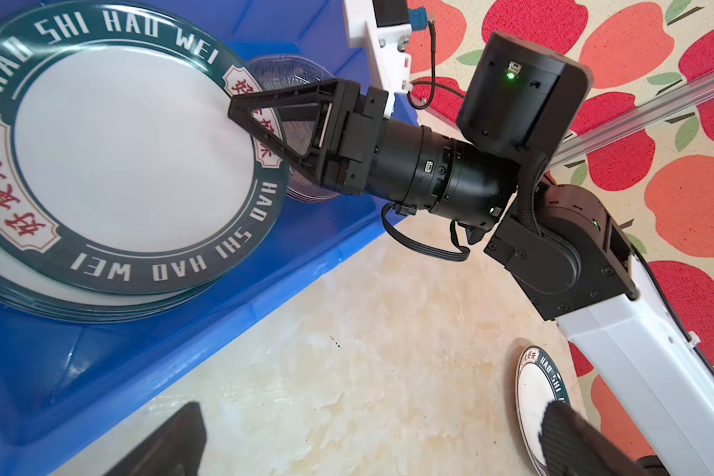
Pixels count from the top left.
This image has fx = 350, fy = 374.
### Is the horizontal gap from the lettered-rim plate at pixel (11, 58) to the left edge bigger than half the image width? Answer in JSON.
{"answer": "no"}

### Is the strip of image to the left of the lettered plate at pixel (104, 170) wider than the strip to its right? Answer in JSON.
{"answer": "no"}

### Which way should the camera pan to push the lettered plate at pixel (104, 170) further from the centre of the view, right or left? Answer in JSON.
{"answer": "right"}

